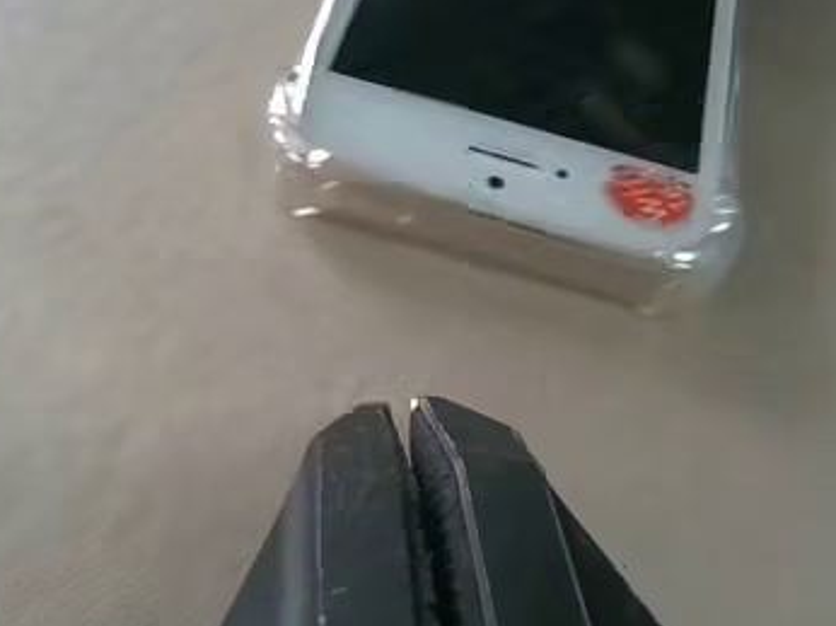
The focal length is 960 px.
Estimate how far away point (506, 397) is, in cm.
12.2
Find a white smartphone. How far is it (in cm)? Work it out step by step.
Location: (520, 49)
Edges: (321, 6), (736, 28)
Size in the image = √((736 - 321)² + (28 - 6)²) = 416 px
Real size ≈ 6.4 cm
Distance from the camera = focal length × real size / size in the image = 960 × 6.4 / 416 = 14.8 cm
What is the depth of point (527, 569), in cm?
6.8
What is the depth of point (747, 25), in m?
0.16
